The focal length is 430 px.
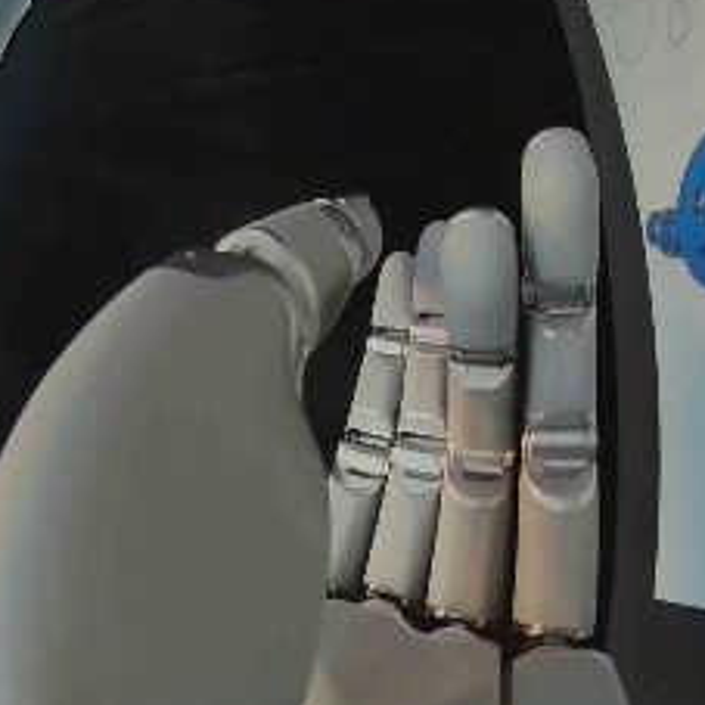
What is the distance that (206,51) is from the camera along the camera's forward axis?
3.224ft

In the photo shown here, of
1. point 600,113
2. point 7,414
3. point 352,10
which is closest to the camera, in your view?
point 600,113

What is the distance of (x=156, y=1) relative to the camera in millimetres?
1062

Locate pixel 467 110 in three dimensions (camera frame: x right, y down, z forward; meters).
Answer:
(0.270, -0.431, 0.884)

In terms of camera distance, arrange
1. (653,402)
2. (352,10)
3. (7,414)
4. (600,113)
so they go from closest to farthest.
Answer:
1. (653,402)
2. (600,113)
3. (7,414)
4. (352,10)

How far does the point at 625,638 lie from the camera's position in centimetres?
23.3

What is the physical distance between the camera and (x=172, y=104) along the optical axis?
945 millimetres

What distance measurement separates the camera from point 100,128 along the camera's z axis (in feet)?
3.10

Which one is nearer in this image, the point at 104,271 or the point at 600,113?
the point at 600,113

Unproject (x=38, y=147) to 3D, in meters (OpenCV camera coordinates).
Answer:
(-0.903, -0.497, 0.953)

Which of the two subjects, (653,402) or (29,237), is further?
(29,237)

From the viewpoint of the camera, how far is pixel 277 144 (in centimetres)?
89.0

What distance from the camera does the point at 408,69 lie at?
92.3cm

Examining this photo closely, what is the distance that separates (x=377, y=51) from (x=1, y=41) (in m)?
1.51

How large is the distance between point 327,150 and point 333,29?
32.7 centimetres

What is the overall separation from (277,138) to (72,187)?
1.826ft

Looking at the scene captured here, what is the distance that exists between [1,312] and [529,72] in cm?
140.1

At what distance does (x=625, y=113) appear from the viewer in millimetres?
265

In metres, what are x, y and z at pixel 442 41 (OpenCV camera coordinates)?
(0.243, -0.610, 0.939)

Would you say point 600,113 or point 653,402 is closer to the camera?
point 653,402

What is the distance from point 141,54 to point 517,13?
105.2 cm

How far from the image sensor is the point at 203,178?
2.885 ft

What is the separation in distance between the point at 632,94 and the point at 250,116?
851 mm
